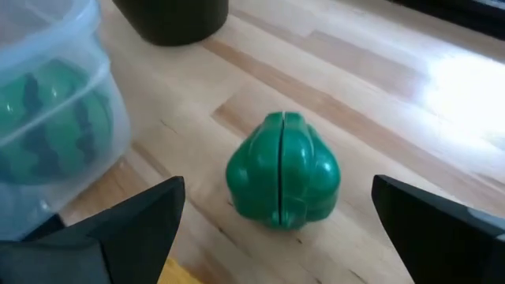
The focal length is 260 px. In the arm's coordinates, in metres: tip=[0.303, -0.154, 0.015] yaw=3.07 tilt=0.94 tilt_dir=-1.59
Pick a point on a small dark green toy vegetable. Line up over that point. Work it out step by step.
Small dark green toy vegetable: pixel (282, 181)
Going straight down, the gripper lands at: (282, 185)
Gap right in the picture: about 0.000 m
Gap up in the picture: about -0.004 m
Picture right, in the arm's axes = (cos(yaw), sin(yaw)) = (cos(3.07), sin(3.07)) = (-0.997, 0.072)
Picture up, in the arm's axes = (-sin(yaw), cos(yaw)) = (-0.072, -0.997)
Move = gap right * picture right + gap up * picture up = 0.000 * (-0.997, 0.072) + (-0.004) * (-0.072, -0.997) = (0.000, 0.004) m
Goal = tip + move = (0.303, -0.154) + (0.000, 0.004) = (0.303, -0.150) m
Distance to move = sqrt(0.000^2 + 0.004^2) = 0.004 m
Lined up already (within 0.02 m)? 0.004 < 0.02, so yes
